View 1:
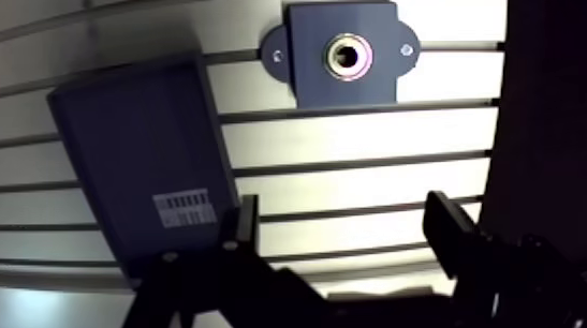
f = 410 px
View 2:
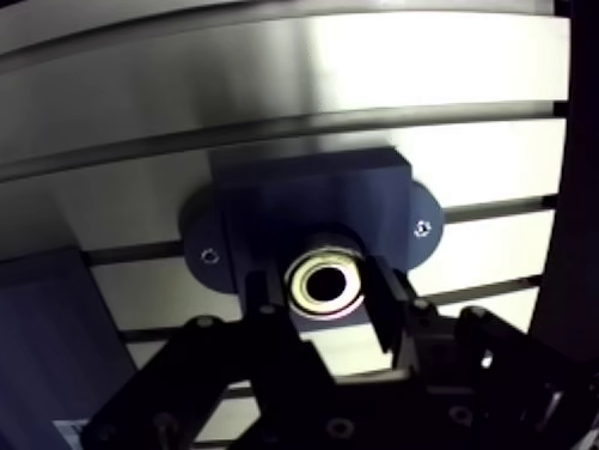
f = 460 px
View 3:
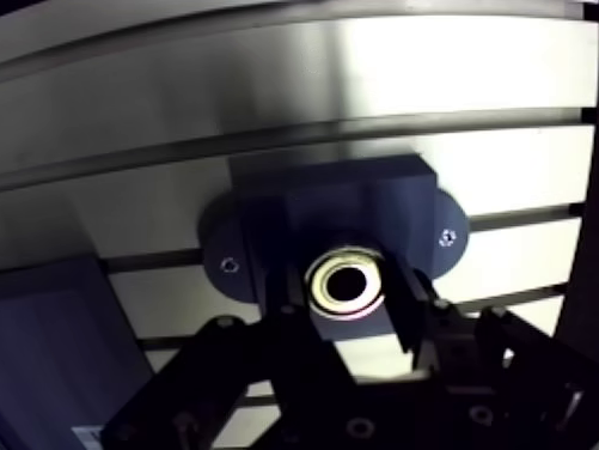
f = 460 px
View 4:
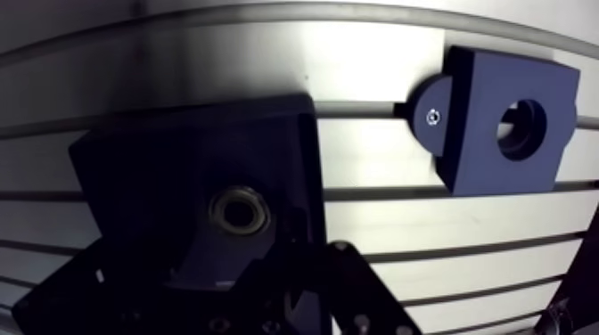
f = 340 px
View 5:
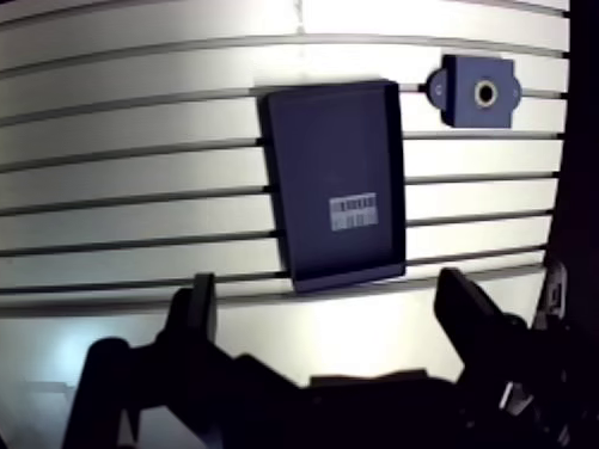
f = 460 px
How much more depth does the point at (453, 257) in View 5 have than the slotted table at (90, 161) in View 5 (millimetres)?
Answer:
114
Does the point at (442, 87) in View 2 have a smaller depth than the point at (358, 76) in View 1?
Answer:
Yes
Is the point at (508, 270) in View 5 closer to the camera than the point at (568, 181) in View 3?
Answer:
No
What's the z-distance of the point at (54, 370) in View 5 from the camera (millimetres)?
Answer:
499
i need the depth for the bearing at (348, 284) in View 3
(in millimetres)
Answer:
180
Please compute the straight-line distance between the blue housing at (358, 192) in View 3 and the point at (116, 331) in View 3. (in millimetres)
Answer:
138
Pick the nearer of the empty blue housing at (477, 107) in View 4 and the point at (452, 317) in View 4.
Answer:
empty blue housing at (477, 107) in View 4
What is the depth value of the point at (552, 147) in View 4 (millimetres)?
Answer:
152
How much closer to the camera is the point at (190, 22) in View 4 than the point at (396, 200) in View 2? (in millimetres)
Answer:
27
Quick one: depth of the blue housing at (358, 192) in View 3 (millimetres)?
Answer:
171
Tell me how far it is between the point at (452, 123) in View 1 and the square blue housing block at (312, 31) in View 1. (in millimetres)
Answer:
150
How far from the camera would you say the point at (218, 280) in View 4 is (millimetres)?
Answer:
211
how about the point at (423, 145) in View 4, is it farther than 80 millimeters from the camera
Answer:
Yes
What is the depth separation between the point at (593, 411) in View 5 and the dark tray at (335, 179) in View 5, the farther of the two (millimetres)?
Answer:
375
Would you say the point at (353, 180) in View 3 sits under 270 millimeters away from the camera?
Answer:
Yes
